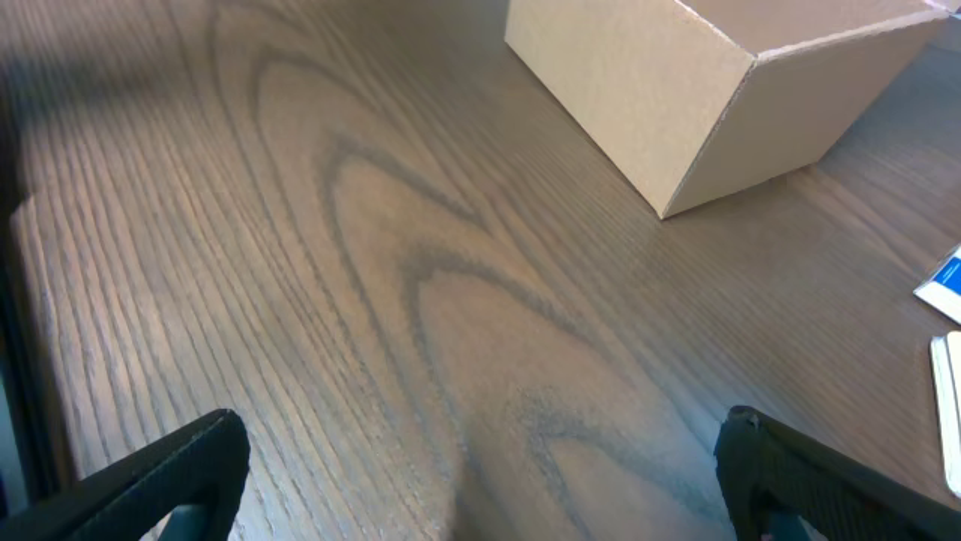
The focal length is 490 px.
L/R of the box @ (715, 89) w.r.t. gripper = right
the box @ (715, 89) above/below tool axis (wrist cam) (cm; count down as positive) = -5.3
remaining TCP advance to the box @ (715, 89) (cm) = 16.8
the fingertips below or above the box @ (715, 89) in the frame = below
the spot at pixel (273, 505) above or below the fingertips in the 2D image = below
